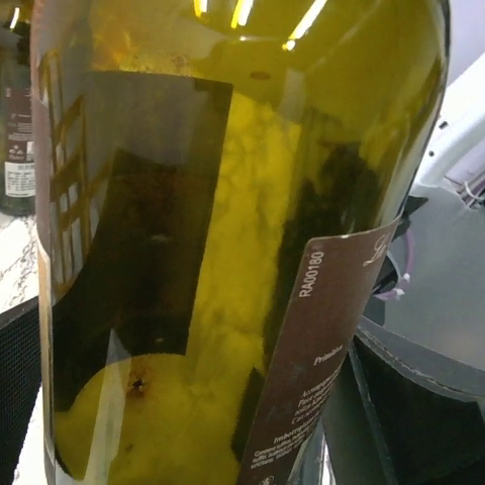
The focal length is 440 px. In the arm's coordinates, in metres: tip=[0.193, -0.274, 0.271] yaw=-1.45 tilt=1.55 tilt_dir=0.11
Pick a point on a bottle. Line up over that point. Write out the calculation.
Bottle: at (234, 115)
Spot straight below the gripper: (89, 468)
Offset right in the image ≈ -0.018 m, after correcting for the viewing angle (in raw pixels, the point is right of the landing spot)
Offset up in the image ≈ -0.028 m, after correcting for the viewing angle (in raw pixels, the point is above the landing spot)
Image right, in the arm's axes = (cos(yaw), sin(yaw)) = (cos(-1.45), sin(-1.45)) = (0.121, -0.993)
Image up, in the arm's axes = (-sin(yaw), cos(yaw)) = (0.993, 0.121)
Move = offset right · image right + offset up · image up = -0.018 · (0.121, -0.993) + (-0.028) · (0.993, 0.121) = (-0.030, 0.014) m
New position = tip + move = (0.193, -0.274) + (-0.030, 0.014) = (0.163, -0.260) m
Length of the move = √((-0.030)² + 0.014²) = 0.033 m
Lined up already (within 0.02 m)? 0.033 ≥ 0.02, so no
